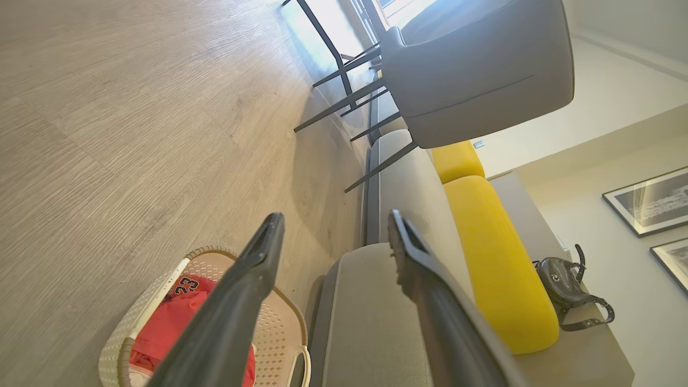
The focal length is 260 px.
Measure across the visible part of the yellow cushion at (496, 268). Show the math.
True span ≈ 114.0 cm
Edges: (453, 181), (537, 350)
Span in pixels = √((537 - 453)² + (350 - 181)²) = 189 px
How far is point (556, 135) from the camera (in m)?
2.303
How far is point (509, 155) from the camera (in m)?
2.434
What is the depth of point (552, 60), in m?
0.743
